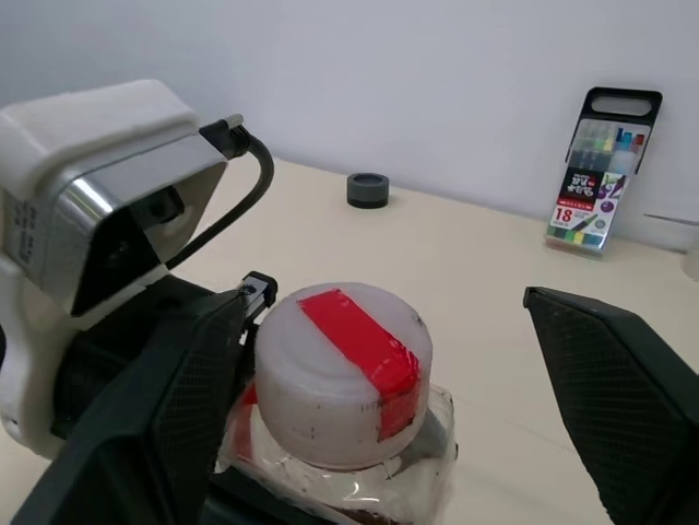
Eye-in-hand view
Camera distance of the pen case located at column 601, row 172, in centimetres?
Answer: From where the picture was taken, the pen case located at column 601, row 172 is about 54 cm away.
Is point column 612, row 496 less than 10 cm out from the lens? (Y/N)
Answer: Y.
Check: the cap located at column 340, row 372 nearer than 6 cm to camera? (Y/N)
Answer: N.
Can you tell if point column 296, row 506 is more than 5 cm away from the camera? (Y/N)
Answer: Y.
